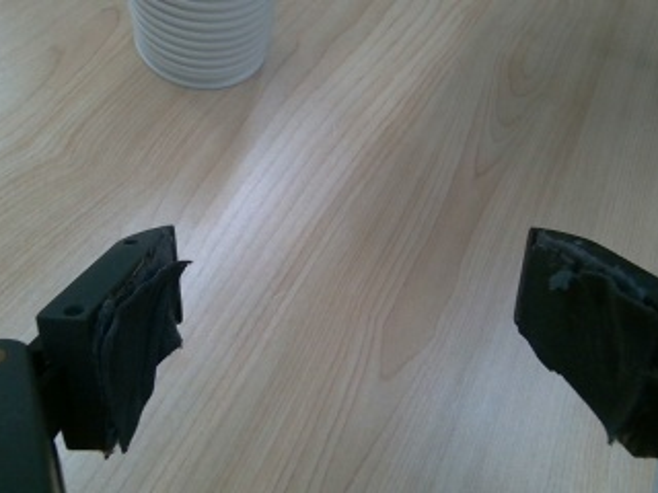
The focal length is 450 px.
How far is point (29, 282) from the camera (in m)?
0.180
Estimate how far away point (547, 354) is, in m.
0.075
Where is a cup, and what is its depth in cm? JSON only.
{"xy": [202, 38], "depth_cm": 20.9}
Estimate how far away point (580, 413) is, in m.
0.202
